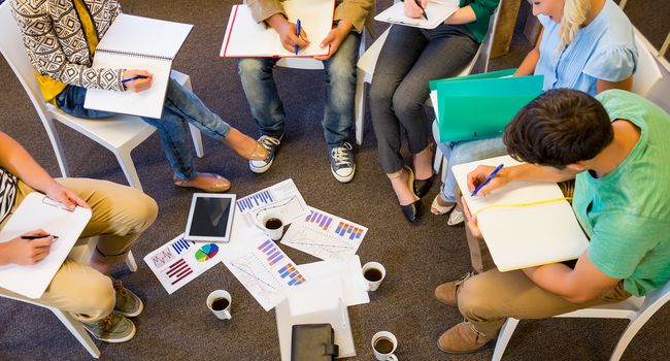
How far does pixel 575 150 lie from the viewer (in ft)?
3.84

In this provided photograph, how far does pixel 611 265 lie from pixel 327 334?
1.01 meters

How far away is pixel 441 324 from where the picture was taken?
79.0 inches

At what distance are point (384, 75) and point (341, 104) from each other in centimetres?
27

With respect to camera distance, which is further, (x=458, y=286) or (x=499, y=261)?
(x=458, y=286)

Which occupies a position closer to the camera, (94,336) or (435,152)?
(94,336)

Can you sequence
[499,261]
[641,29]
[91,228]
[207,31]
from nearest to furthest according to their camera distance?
[499,261]
[91,228]
[641,29]
[207,31]

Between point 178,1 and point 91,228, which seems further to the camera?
point 178,1

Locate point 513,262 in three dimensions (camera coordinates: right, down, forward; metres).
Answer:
(0.50, 0.23, 1.44)

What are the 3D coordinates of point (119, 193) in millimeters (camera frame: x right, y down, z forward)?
(-784, 47, 1855)

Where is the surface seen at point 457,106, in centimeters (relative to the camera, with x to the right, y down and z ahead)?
(42, -26, 177)

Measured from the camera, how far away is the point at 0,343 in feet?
6.58

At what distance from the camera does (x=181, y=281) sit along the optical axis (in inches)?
84.8

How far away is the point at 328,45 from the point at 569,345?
153 cm

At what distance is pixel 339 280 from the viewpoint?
2.12 m

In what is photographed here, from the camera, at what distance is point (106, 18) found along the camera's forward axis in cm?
207

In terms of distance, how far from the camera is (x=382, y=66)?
2203mm

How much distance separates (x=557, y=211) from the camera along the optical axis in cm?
152

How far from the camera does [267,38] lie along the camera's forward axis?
2.21m

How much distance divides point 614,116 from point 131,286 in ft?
6.19

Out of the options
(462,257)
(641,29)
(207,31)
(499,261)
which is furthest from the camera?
(207,31)

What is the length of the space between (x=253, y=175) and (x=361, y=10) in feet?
3.07

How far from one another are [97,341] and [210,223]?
0.65m
